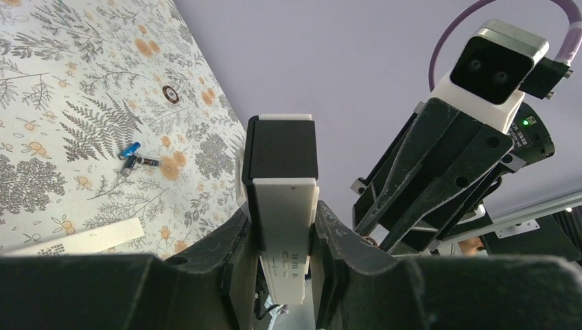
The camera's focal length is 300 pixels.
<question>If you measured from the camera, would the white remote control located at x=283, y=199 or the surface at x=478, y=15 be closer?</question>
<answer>It's the white remote control located at x=283, y=199.</answer>
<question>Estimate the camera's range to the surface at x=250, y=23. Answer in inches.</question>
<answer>31.0in from the camera.</answer>
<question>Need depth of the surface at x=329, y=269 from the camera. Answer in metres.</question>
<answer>Its depth is about 0.074m.</answer>
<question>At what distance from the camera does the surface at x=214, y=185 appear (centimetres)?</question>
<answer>Looks like 61.0cm.</answer>
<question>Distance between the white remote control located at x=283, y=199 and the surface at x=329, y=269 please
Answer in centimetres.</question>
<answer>My estimate is 2.8cm.</answer>
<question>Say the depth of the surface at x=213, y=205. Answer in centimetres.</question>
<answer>It's 57.9cm away.</answer>
